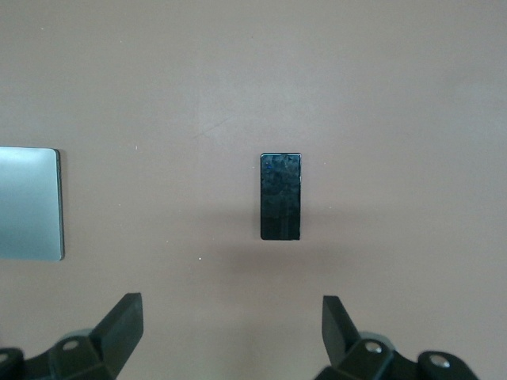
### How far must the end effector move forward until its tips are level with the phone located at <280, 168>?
About 38.3 centimeters, forward only.

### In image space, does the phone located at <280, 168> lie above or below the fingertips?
In the photo, the phone located at <280, 168> is above the fingertips.

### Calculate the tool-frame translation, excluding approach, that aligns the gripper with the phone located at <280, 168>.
It's 5.9 centimeters to the right and 5.6 centimeters up in the gripper's frame.

